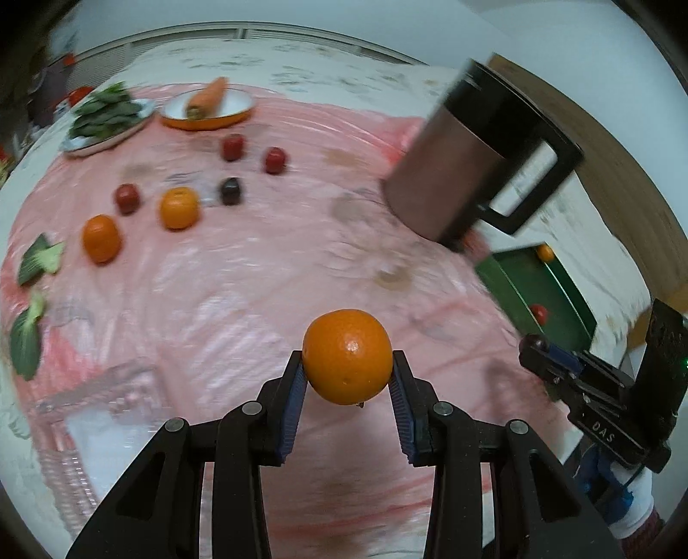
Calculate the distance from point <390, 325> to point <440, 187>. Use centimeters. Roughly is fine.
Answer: 18
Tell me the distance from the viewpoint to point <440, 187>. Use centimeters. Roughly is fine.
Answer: 29
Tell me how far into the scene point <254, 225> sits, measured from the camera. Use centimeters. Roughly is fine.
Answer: 24
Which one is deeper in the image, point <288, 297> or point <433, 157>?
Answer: point <433, 157>
